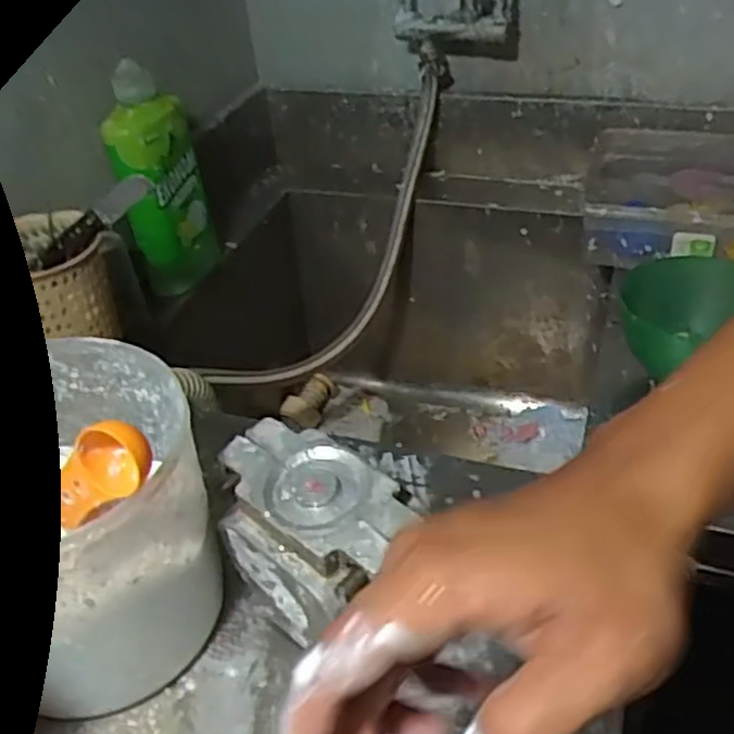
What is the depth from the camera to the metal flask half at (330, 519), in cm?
41.0
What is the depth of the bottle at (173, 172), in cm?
72.1
